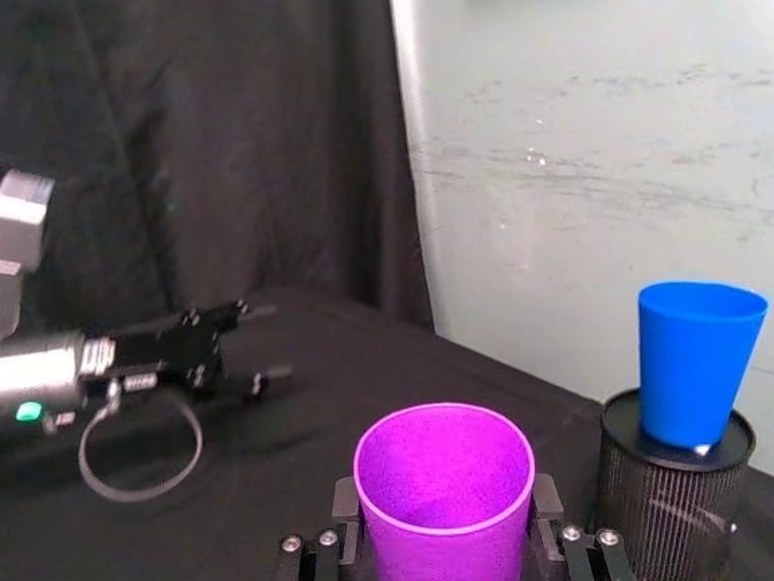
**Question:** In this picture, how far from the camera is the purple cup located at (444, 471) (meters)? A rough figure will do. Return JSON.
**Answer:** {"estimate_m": 0.17}

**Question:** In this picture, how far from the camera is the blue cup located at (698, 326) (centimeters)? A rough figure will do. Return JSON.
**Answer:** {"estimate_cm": 26}

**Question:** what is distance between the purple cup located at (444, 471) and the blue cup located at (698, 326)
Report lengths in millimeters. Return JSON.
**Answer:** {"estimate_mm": 163}

